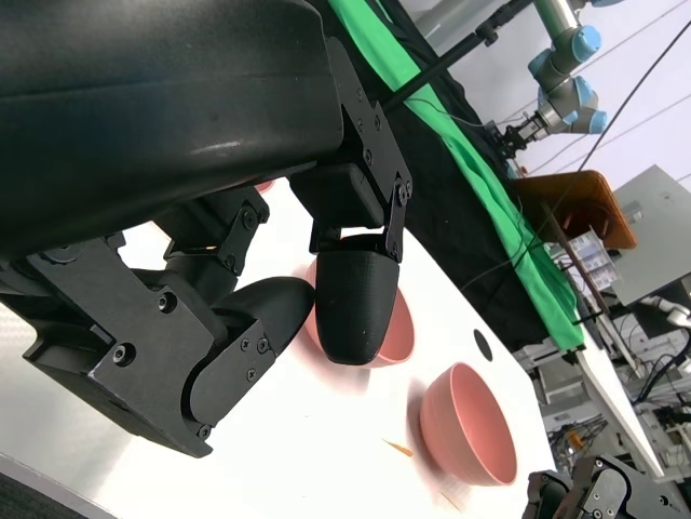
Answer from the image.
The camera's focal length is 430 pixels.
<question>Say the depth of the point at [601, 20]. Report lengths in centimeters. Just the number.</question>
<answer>178.2</answer>
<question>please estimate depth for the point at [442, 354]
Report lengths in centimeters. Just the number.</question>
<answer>55.2</answer>
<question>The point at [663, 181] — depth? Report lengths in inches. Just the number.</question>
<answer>62.1</answer>
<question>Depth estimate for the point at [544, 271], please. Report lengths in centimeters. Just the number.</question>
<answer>108.0</answer>
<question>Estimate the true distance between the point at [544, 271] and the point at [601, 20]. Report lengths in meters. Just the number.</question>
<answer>1.376</answer>
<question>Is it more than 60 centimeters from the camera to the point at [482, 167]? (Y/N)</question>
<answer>Y</answer>
